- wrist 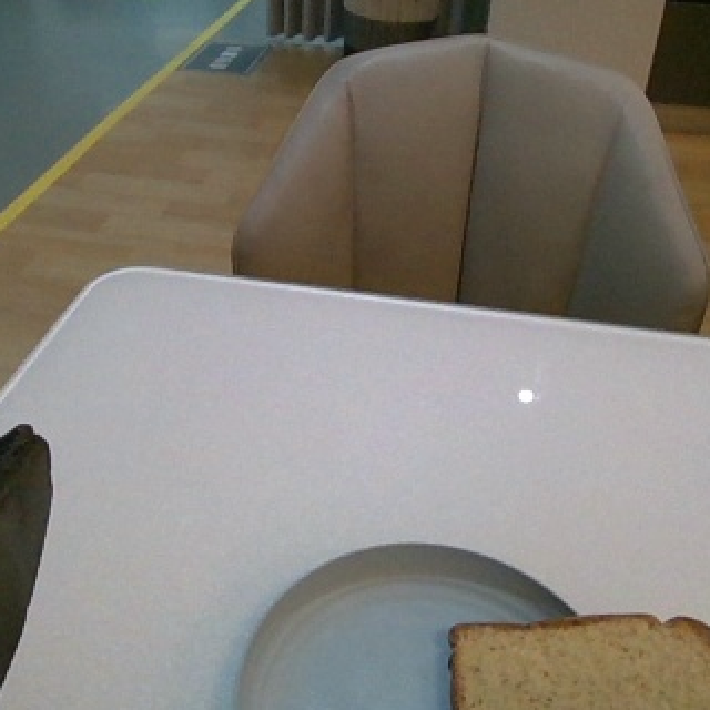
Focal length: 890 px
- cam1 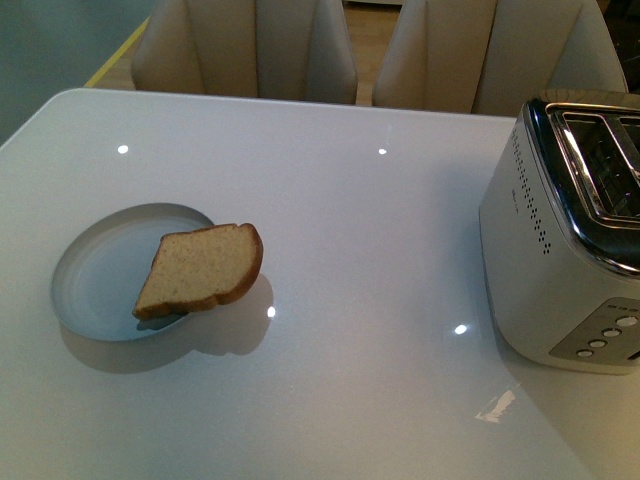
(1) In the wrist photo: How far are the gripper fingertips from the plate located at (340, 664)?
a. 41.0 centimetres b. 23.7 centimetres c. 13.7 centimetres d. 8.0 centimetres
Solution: a
